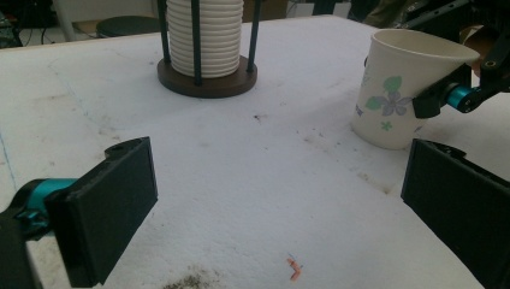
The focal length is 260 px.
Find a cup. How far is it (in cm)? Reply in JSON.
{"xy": [413, 57], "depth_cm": 17.2}
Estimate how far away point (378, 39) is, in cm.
20.8
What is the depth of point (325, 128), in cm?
23.3
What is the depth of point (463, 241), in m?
0.07
